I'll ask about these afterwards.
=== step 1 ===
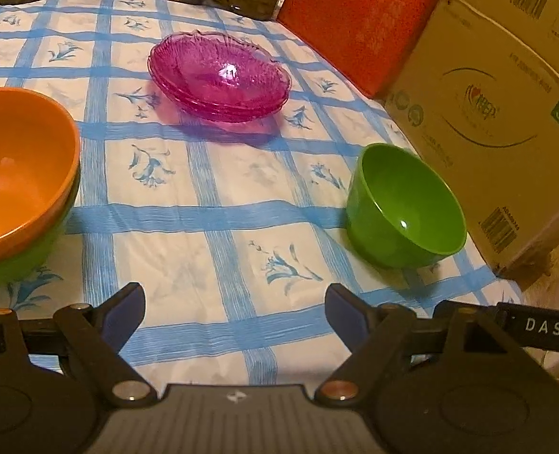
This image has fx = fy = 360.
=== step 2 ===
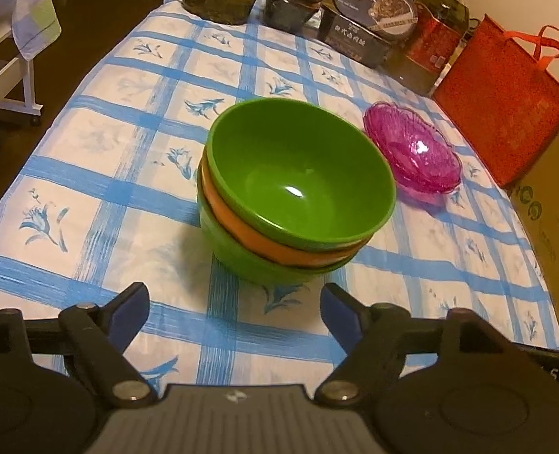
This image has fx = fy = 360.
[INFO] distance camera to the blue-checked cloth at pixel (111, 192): 0.30 meters
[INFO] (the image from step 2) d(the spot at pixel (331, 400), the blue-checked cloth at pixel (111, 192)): 0.30 meters
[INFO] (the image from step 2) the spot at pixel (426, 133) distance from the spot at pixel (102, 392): 0.60 meters
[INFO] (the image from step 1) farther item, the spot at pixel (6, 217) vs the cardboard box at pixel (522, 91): The cardboard box at pixel (522, 91)
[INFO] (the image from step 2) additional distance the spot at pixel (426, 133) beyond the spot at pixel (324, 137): 0.24 meters
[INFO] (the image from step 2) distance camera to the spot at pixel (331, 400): 0.06 meters
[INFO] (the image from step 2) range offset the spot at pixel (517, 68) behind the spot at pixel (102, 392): 0.55 meters
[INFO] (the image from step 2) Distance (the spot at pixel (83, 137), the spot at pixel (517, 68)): 0.84 meters
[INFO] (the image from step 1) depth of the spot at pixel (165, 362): 0.23 meters
